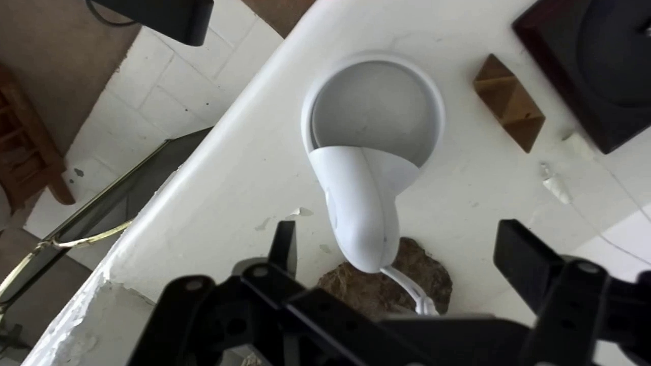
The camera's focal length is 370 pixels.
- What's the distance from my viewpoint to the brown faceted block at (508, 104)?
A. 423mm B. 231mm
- B
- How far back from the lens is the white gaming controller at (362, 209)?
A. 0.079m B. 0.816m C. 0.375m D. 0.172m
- D
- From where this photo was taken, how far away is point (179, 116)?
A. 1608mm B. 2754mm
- A
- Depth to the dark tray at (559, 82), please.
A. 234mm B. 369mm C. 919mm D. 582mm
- A
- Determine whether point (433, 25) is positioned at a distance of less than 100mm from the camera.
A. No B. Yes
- A
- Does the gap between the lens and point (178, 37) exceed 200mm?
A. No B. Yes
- B
